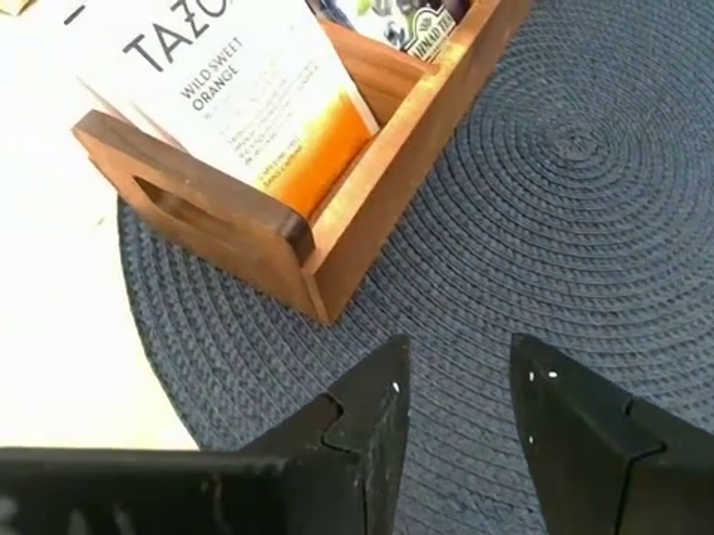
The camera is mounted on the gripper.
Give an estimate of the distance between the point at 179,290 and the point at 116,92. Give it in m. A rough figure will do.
Looks like 0.08 metres.
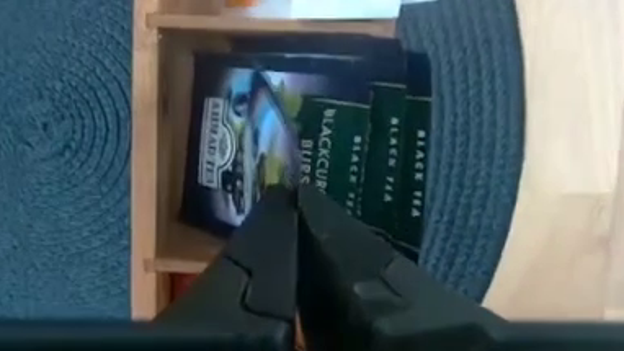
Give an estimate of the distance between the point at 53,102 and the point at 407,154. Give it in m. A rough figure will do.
Looks like 0.14 metres.
